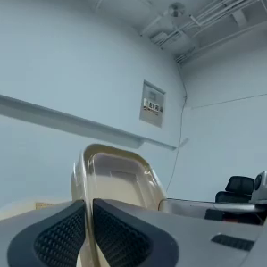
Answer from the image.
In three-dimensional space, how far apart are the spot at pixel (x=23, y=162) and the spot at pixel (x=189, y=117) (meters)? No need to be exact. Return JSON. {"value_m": 2.34}
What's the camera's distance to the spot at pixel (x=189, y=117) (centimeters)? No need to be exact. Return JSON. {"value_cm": 224}
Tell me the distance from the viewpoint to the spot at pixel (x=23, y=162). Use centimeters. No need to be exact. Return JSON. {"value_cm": 95}
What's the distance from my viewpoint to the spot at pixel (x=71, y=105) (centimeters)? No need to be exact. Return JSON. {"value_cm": 117}
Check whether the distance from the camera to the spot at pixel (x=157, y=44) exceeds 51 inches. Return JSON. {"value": true}
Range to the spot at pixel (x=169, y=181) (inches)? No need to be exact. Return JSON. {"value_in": 82}
